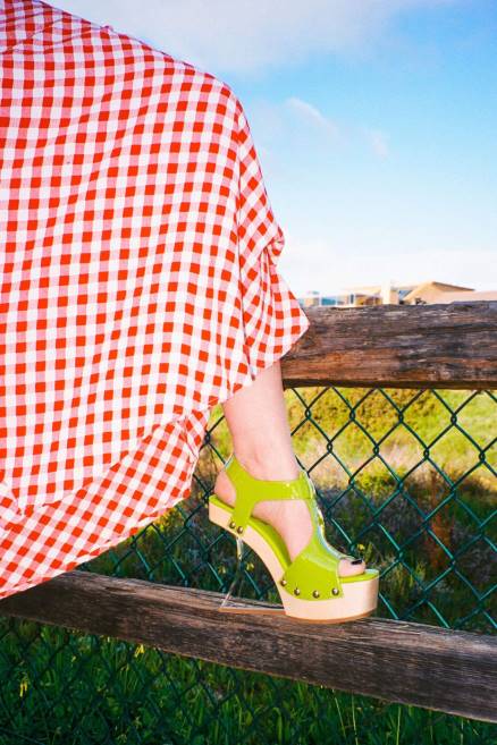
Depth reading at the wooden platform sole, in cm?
roughly 152 cm
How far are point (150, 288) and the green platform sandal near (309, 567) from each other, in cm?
roughly 40 cm
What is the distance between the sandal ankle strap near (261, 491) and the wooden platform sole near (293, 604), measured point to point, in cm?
roughly 15 cm
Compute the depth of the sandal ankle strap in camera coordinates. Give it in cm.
roughly 154 cm
